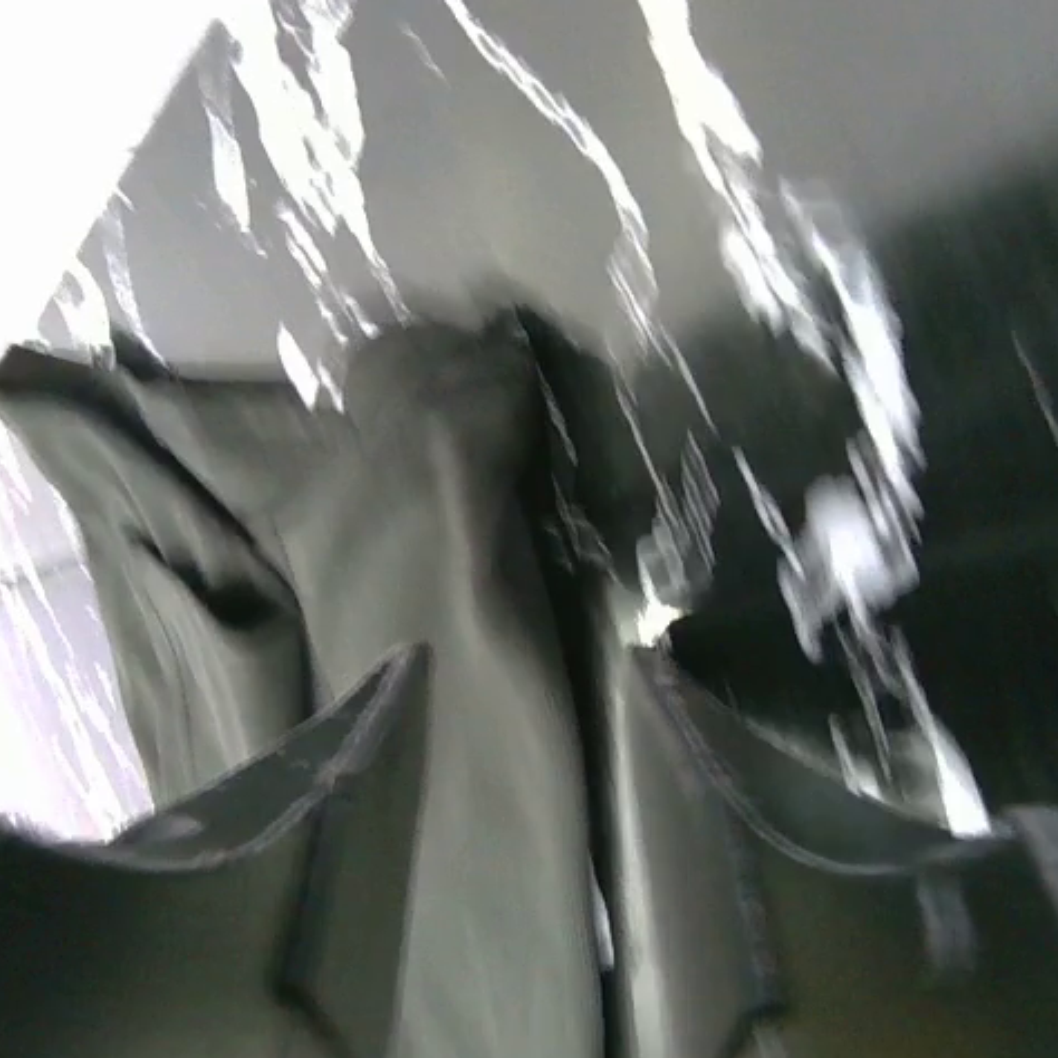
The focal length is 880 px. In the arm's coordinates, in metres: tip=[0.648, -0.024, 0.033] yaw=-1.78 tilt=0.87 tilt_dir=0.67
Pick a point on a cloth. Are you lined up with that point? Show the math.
Cloth: at (483, 559)
Spot straight below the gripper: (579, 631)
Offset right in the picture ≈ -0.014 m
Offset up in the picture ≈ 0.012 m
Picture right, in the arm's axes = (cos(yaw), sin(yaw)) = (cos(-1.78), sin(-1.78)) = (-0.208, -0.978)
Picture up, in the arm's axes = (-sin(yaw), cos(yaw)) = (0.978, -0.208)
Move = offset right × picture right + offset up × picture up = -0.014 × (-0.208, -0.978) + 0.012 × (0.978, -0.208) = (0.015, 0.011) m
Target = tip + move = (0.648, -0.024) + (0.015, 0.011) = (0.663, -0.013) m
Distance to move = √(0.015² + 0.011²) = 0.019 m
Lined up (within 0.02 m)? 0.019 < 0.02, so yes
